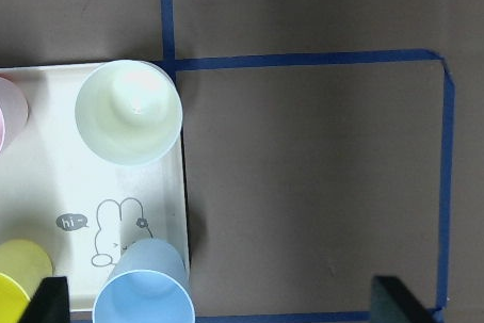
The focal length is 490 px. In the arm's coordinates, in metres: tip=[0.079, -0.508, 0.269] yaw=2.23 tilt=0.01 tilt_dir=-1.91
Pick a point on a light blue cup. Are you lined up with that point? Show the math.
Light blue cup: at (144, 313)
Where the gripper would land: (204, 141)
Gap right in the image ≈ -0.055 m
Gap up in the image ≈ -0.145 m
Image right, in the arm's axes = (cos(yaw), sin(yaw)) = (cos(2.23), sin(2.23)) = (-0.612, 0.790)
Image up, in the arm's axes = (-sin(yaw), cos(yaw)) = (-0.790, -0.612)
Move = gap right × image right + gap up × image up = -0.055 × (-0.612, 0.790) + (-0.145) × (-0.790, -0.612) = (0.148, 0.045) m
Goal = tip + move = (0.079, -0.508) + (0.148, 0.045) = (0.227, -0.463) m
Distance to move = √(0.148² + 0.045²) = 0.155 m
Lined up (within 0.02 m)? 0.155 ≥ 0.02, so no
